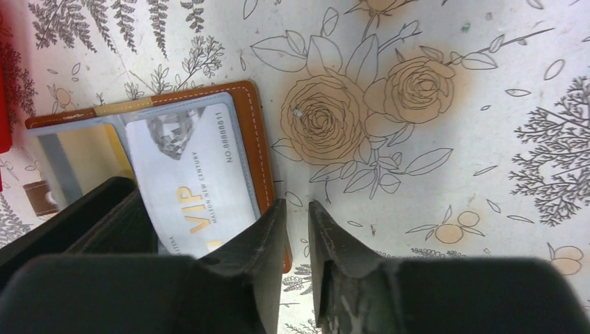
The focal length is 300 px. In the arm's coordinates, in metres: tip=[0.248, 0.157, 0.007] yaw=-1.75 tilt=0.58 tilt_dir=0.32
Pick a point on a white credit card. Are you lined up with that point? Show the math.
White credit card: at (187, 153)
Where the gripper would land: (299, 203)
Gap right in the image ~ -0.052 m
Gap up in the image ~ 0.026 m
Image right, in the arm's axes = (cos(yaw), sin(yaw)) = (cos(-1.75), sin(-1.75)) = (-0.178, -0.984)
Image up, in the arm's axes = (-sin(yaw), cos(yaw)) = (0.984, -0.178)
Move = gap right * image right + gap up * image up = -0.052 * (-0.178, -0.984) + 0.026 * (0.984, -0.178) = (0.035, 0.047) m
Goal = tip + move = (0.248, 0.157) + (0.035, 0.047) = (0.283, 0.204) m
Distance to move = sqrt(0.035**2 + 0.047**2) = 0.059 m
Lined up (within 0.02 m)? 0.059 >= 0.02, so no
